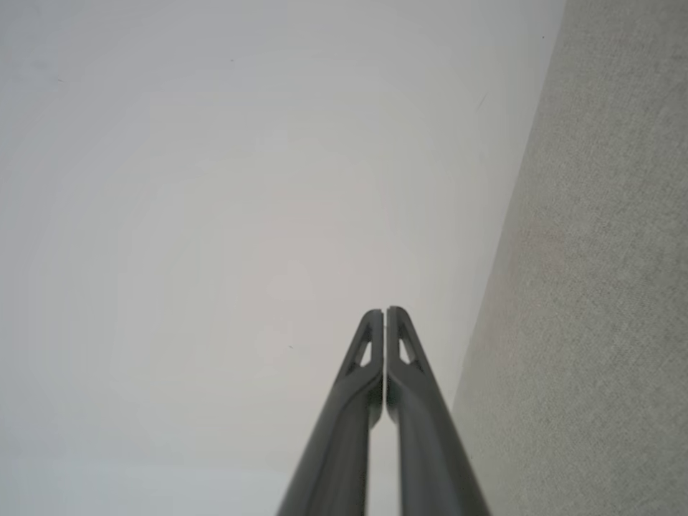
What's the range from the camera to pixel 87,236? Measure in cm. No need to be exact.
About 56 cm
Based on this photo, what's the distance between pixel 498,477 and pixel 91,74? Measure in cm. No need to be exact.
About 67 cm
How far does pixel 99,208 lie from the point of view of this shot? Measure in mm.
About 538 mm
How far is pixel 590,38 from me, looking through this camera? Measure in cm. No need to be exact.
About 24 cm
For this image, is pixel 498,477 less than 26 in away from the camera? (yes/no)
Yes
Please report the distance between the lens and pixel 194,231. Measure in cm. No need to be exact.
About 56 cm
